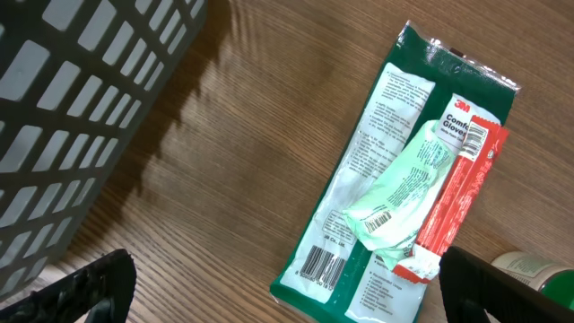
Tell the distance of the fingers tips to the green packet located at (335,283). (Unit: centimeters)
20
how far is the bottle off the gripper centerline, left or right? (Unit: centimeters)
right: 21
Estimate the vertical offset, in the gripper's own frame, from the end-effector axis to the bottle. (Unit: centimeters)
down: 12
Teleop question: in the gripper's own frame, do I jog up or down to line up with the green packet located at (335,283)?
down
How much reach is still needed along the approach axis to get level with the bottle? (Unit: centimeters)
10
